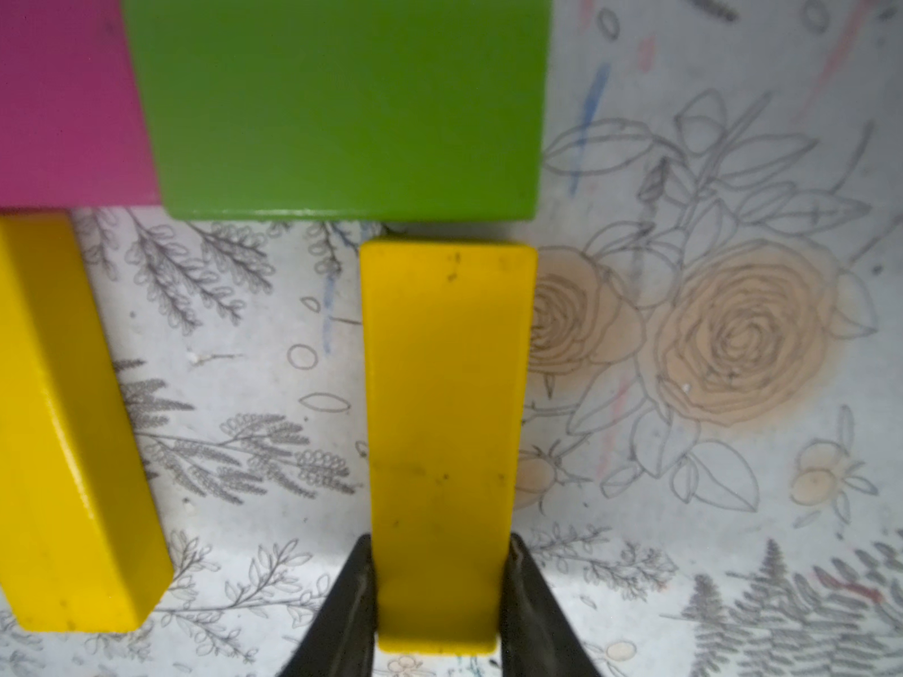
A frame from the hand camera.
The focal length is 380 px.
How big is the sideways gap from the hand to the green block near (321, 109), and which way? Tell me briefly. Should be 1.8 cm to the left.
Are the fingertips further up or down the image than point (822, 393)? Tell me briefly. The fingertips are further down in the image.
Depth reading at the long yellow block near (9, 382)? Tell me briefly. Somewhere near 7.3 cm.
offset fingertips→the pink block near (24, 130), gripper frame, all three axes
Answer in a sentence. That's 6.4 cm to the left, 8.8 cm up and 0.2 cm forward.
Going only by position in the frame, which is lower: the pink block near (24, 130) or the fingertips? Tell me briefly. In the frame, the fingertips appear lower than the pink block near (24, 130).
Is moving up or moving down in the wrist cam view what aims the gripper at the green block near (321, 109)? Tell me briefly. Up from the camera's view.
